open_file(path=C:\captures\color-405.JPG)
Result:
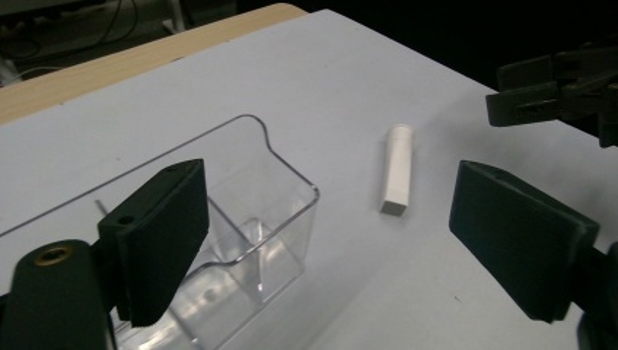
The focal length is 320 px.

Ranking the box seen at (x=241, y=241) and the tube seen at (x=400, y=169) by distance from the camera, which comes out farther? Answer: Looks like the tube.
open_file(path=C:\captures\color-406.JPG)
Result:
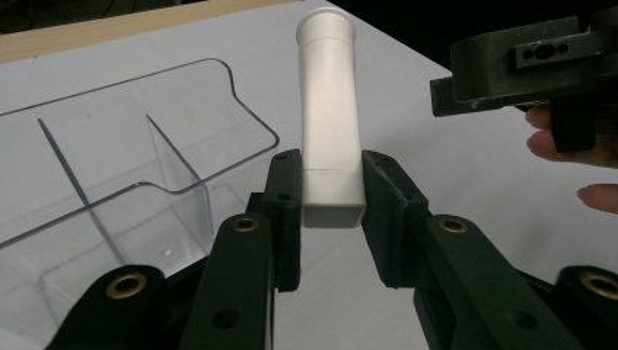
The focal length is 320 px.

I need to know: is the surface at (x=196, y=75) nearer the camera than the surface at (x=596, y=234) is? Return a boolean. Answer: true
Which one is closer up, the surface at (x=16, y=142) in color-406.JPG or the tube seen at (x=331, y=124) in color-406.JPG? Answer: Going with the tube seen at (x=331, y=124) in color-406.JPG.
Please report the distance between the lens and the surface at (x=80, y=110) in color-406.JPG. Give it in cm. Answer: Approximately 13.8 cm.
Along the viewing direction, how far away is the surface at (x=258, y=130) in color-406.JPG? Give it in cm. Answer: 16.6 cm from the camera.
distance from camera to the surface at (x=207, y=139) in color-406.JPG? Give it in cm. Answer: Looks like 19.8 cm.
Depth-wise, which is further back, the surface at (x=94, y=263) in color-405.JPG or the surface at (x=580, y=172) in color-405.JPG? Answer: The surface at (x=580, y=172) in color-405.JPG is deeper.
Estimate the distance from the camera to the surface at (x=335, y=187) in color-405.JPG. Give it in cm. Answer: Depth: 27.6 cm.
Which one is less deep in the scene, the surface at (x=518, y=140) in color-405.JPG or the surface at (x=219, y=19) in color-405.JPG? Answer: I'd say the surface at (x=518, y=140) in color-405.JPG.
